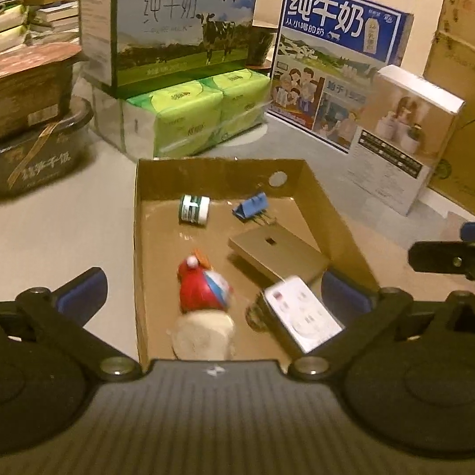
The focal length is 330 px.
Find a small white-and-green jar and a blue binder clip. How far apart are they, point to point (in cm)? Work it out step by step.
Small white-and-green jar: at (194, 209), depth ≈ 36.7 cm
Blue binder clip: at (250, 207), depth ≈ 39.1 cm
Gap across the image ≈ 6.6 cm
Depth gap = 39.1 - 36.7 = 2.4 cm
Distance = √(gap across the image² + depth gap²) = √(6.6² + 2.4²) = 7.0 cm
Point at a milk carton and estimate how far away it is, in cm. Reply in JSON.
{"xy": [176, 12], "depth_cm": 40.2}
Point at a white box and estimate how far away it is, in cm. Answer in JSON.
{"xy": [404, 132], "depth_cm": 39.8}
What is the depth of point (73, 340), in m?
0.066
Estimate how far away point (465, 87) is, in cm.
40.1
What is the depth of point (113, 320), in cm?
27.6
